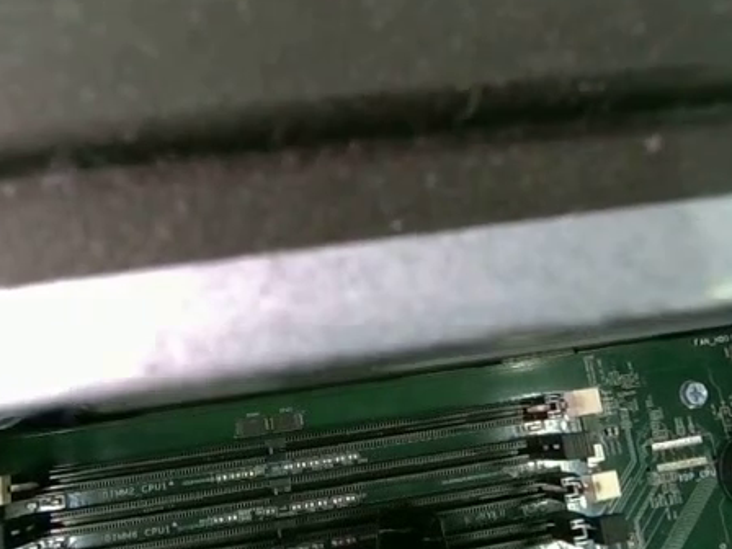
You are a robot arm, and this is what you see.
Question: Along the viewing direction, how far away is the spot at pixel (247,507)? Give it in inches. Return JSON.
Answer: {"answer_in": 6.4}

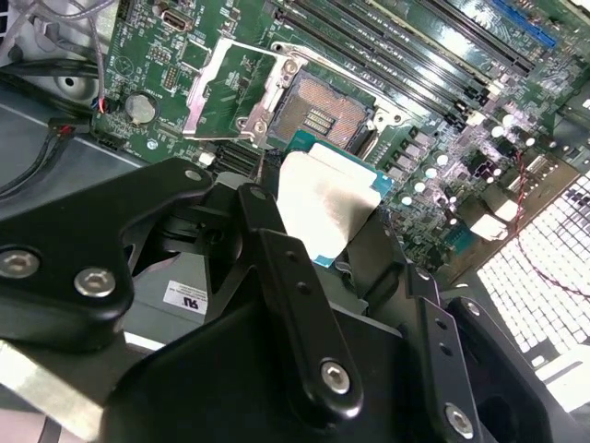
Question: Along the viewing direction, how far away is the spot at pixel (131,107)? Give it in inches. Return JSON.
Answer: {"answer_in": 9.8}

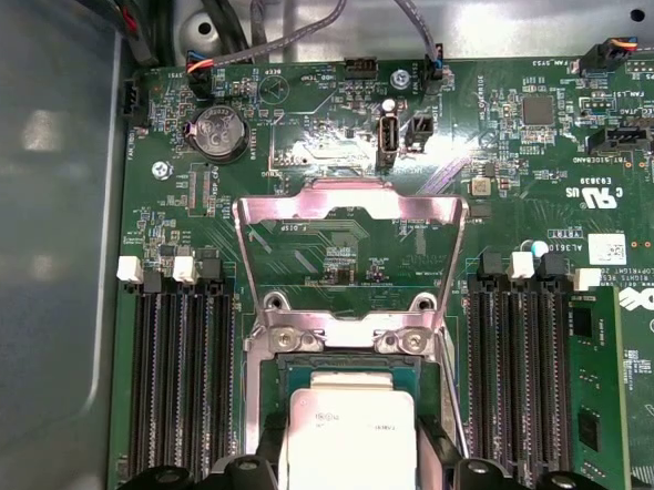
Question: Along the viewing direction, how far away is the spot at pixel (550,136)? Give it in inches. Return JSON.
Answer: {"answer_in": 6.6}

